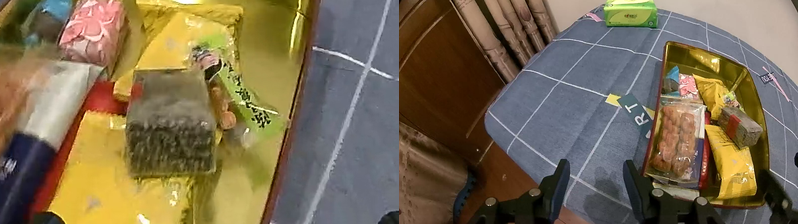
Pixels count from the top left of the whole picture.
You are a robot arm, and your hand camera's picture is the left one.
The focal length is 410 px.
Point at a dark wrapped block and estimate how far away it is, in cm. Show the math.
Position in the image: (168, 130)
Endpoints: (125, 125), (215, 120)
Apparent span = √((215 − 125)² + (125 − 120)²) = 90 px
True span ≈ 3.6 cm
Distance from the camera = focal length × true span / apparent span = 410 × 3.6 / 90 = 16.4 cm
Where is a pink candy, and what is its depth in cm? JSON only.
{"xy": [92, 28], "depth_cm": 23.9}
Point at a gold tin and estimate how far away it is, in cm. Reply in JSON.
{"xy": [290, 25], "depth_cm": 27.9}
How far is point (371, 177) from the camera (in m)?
0.218
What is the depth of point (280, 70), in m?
0.257
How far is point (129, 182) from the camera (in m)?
0.169
